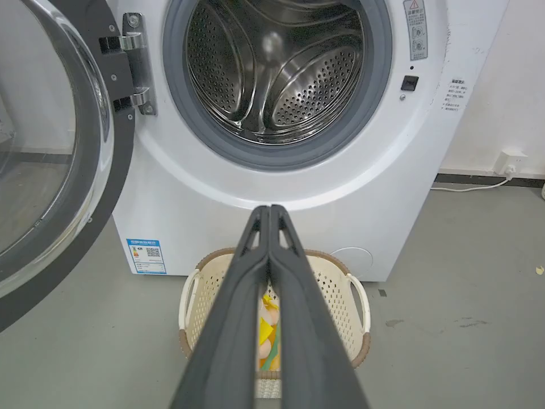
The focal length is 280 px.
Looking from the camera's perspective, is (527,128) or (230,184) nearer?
(230,184)

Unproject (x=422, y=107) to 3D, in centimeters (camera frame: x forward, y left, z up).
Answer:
(43.6, -24.2, 15.6)

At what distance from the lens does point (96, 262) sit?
0.708 metres

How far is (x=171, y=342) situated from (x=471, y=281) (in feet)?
2.495

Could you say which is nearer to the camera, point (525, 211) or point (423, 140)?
point (423, 140)

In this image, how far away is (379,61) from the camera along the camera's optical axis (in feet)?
1.312

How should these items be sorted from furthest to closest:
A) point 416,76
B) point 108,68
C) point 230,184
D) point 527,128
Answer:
1. point 527,128
2. point 230,184
3. point 416,76
4. point 108,68

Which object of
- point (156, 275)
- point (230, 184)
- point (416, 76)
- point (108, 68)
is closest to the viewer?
point (108, 68)

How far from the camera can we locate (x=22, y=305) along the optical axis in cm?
32.9

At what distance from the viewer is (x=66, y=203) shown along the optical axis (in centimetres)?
32.8

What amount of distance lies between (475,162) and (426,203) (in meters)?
0.306

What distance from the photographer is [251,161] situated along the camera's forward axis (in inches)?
19.69

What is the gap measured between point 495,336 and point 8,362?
100.6 cm

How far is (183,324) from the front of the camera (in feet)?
1.389

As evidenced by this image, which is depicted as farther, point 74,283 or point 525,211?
point 525,211

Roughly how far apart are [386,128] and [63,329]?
0.741 meters

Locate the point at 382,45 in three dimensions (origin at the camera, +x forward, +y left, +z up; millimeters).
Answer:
(386, -159, 230)

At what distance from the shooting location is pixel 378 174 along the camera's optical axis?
0.492 m

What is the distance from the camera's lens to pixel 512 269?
0.770 m

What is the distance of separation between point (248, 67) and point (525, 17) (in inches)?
34.56

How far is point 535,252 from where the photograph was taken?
2.713 feet

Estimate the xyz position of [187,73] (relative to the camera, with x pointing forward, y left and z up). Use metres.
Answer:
(0.419, 0.131, 0.201)

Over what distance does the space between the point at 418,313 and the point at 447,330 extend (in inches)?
2.67
